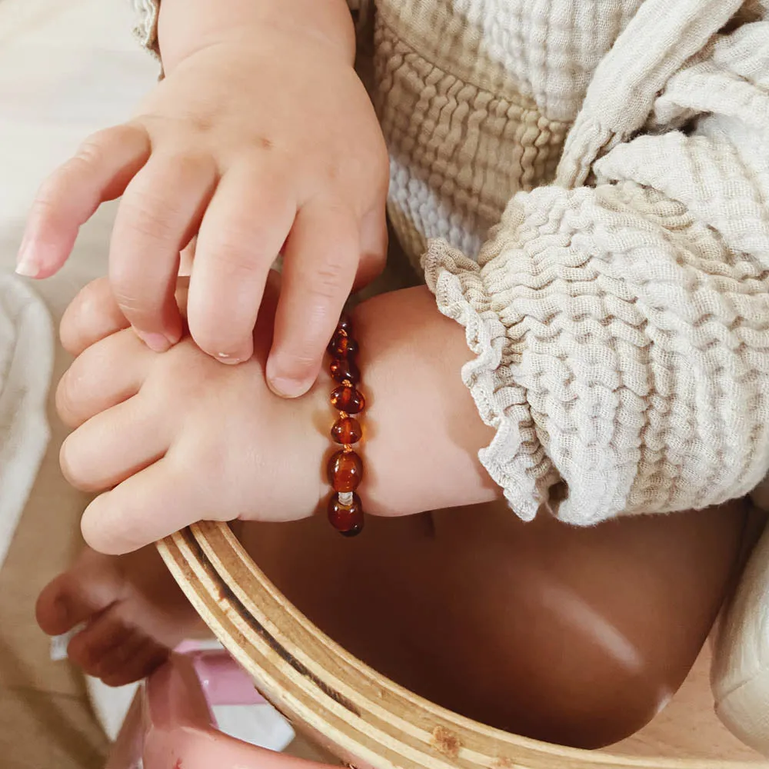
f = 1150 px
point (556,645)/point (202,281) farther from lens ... Point (556,645)
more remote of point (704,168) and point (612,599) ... Point (612,599)
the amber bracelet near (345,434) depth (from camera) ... 22.3 centimeters
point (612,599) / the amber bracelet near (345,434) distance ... 8.3 centimeters
